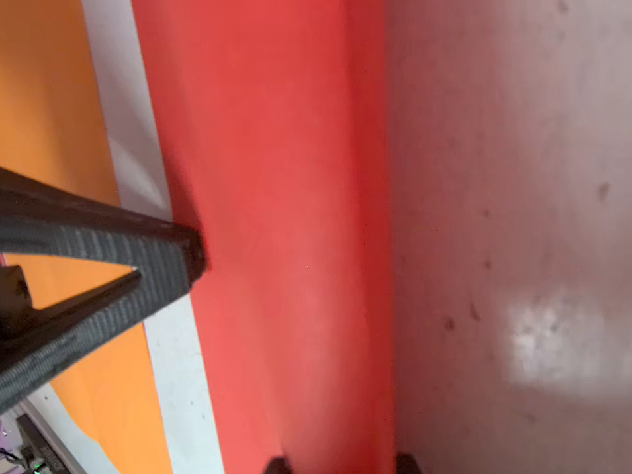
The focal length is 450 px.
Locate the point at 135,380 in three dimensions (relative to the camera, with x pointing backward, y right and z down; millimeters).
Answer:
(-222, -86, 64)

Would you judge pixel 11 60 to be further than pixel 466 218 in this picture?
Yes

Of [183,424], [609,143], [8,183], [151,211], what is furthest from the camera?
[183,424]

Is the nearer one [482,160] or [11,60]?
[482,160]

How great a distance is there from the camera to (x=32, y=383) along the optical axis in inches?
5.07

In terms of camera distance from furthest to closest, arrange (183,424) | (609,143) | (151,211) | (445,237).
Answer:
1. (183,424)
2. (151,211)
3. (445,237)
4. (609,143)

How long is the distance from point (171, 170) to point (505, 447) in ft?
0.365

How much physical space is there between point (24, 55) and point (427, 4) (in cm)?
18.8

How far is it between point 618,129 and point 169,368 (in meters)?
0.175

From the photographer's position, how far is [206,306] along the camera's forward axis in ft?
0.485

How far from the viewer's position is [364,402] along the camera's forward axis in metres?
0.082

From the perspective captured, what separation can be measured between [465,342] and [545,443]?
0.021 metres

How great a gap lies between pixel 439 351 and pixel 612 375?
0.099 feet

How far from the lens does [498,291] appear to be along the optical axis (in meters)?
0.074

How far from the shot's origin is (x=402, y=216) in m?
0.083

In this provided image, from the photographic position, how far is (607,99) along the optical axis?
0.175 ft

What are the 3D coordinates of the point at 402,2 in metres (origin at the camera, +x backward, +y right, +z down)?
(-0.067, 0.013, -0.034)

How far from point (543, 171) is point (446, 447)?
59 mm

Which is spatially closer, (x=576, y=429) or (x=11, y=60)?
(x=576, y=429)

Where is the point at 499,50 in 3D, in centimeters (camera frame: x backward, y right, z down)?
(-6.0, 2.6, -2.4)

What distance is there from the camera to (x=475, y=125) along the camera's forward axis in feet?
0.218

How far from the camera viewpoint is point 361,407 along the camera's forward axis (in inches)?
3.26

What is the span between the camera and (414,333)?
0.089 m
